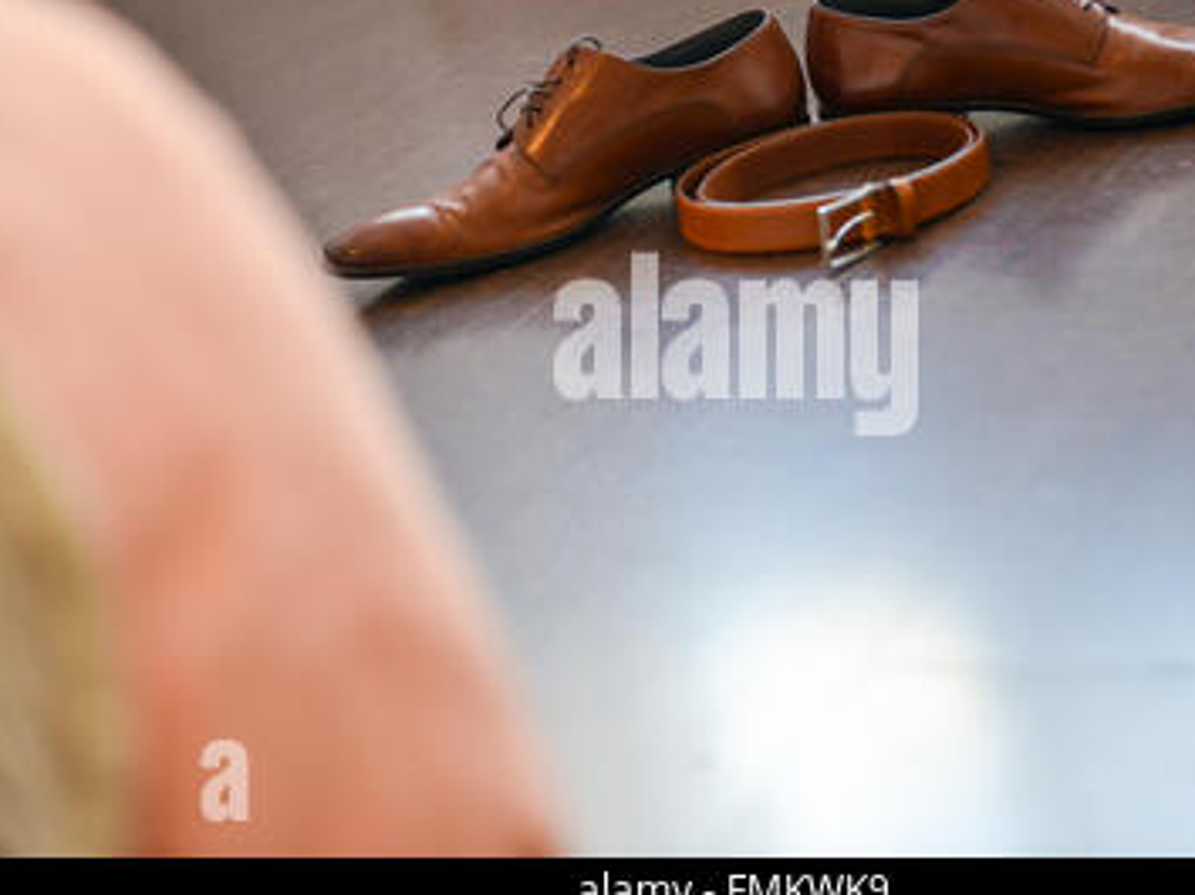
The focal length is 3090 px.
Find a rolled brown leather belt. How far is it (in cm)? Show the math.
Position in the image: (832, 214)
Endpoints: (680, 214), (987, 157)
Size in the image = √((987 - 680)² + (214 - 157)²) = 312 px
Real size ≈ 16.8 cm
Depth = focal length · real size / size in the image = 3090 · 16.8 / 312 = 166.4 cm
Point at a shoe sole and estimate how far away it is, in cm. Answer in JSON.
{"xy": [1119, 119], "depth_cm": 171.3}
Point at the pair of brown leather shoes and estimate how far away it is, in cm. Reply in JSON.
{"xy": [852, 75], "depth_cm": 176.7}
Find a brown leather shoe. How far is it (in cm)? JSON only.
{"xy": [1038, 48], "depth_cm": 172.7}
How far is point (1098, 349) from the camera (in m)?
1.445
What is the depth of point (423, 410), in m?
1.522
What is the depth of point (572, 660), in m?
1.283
